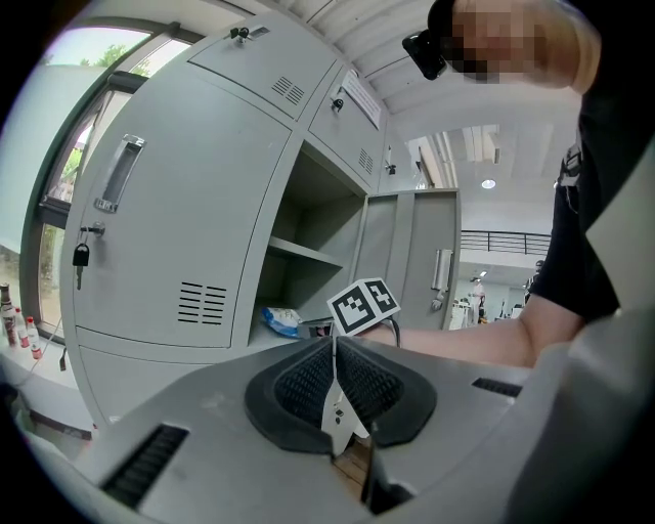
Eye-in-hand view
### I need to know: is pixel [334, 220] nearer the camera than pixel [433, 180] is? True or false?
True

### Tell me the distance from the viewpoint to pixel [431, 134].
1099 millimetres

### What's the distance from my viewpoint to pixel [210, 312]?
192 millimetres

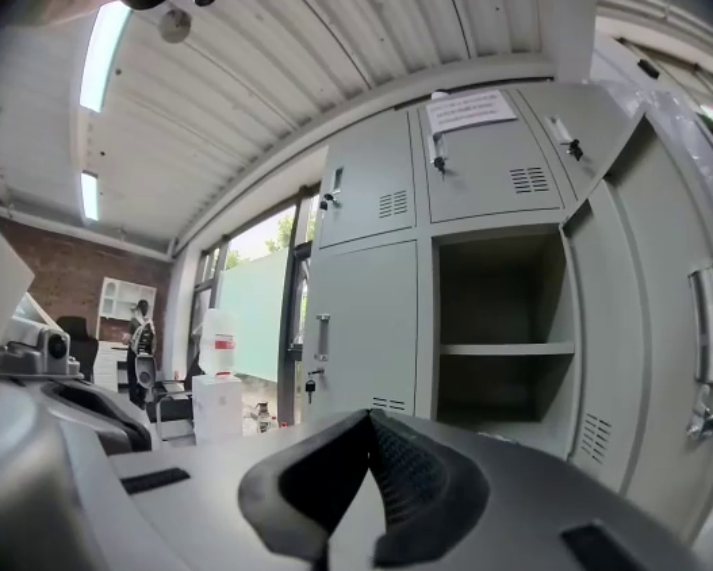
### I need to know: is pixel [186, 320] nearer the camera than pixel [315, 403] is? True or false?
False

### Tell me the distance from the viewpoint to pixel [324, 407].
414 millimetres

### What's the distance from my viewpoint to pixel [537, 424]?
330 millimetres

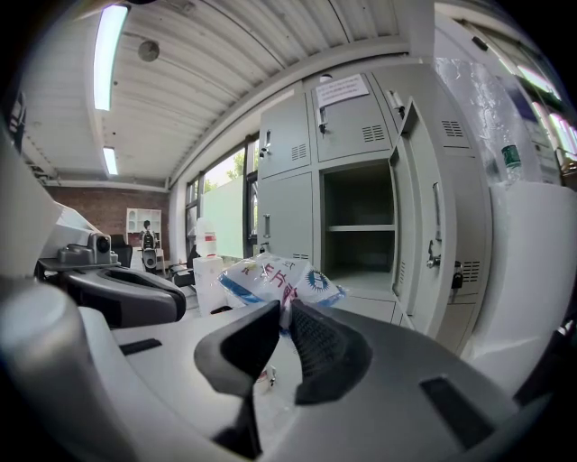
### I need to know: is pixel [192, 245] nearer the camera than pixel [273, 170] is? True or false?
False

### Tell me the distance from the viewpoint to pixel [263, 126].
622 millimetres

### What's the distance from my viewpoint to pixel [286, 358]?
524 millimetres

